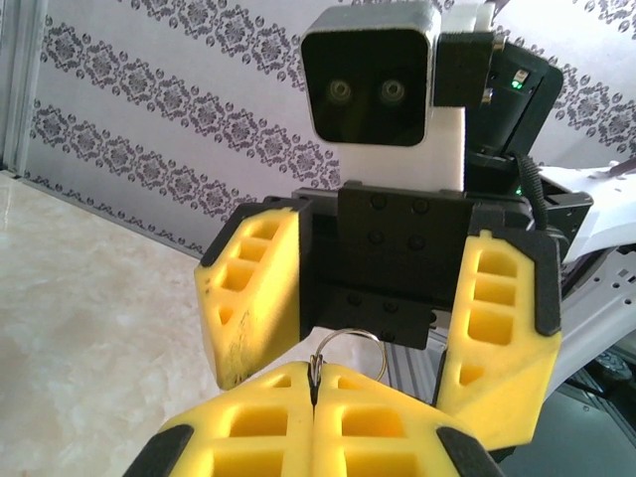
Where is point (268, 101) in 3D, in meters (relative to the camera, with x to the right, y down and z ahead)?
(-0.068, -0.224, 0.626)

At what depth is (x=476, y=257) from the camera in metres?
0.12

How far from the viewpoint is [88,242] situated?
1.848ft

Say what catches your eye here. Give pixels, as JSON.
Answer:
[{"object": "thin silver split ring", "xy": [350, 342]}]

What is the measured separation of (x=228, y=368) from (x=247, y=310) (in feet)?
0.06

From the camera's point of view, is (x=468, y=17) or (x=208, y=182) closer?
(x=468, y=17)

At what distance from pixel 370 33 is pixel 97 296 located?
48.5 cm

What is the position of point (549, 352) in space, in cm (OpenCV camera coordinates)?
(5.5, 2.6, 9.0)

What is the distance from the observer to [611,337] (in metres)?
0.38

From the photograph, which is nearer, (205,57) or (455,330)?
(455,330)

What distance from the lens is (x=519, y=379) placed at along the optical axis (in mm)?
88

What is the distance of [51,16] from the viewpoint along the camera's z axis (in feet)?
1.94

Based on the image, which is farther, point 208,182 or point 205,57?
point 208,182

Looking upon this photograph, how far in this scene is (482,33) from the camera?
0.373 feet

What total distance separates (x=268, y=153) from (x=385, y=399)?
2.033ft

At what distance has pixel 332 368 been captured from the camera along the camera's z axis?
0.287 ft

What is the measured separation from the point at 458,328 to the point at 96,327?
18.05 inches

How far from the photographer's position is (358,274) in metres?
0.17
